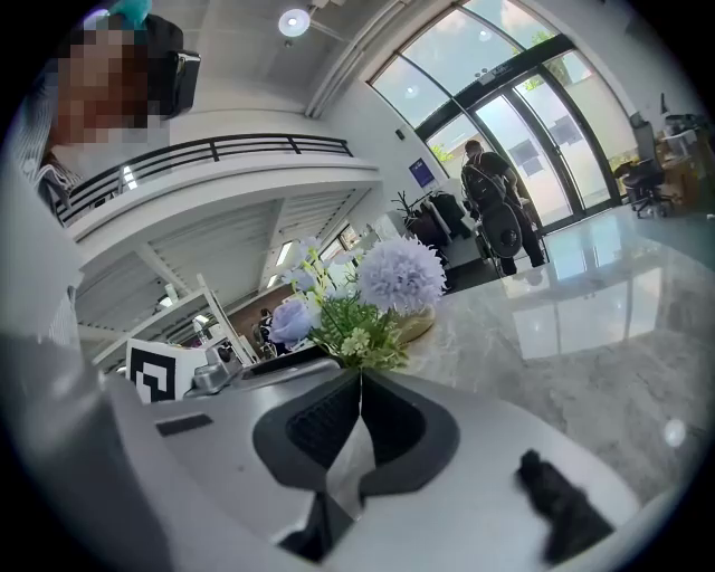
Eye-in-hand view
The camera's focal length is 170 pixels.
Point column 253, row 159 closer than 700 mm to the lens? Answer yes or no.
no
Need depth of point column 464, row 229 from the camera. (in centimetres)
~245.3 cm
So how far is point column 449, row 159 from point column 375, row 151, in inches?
~57.1 in
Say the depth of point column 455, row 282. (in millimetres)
~2633 mm
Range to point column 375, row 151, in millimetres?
~2894 mm
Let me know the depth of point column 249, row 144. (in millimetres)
~1870 mm
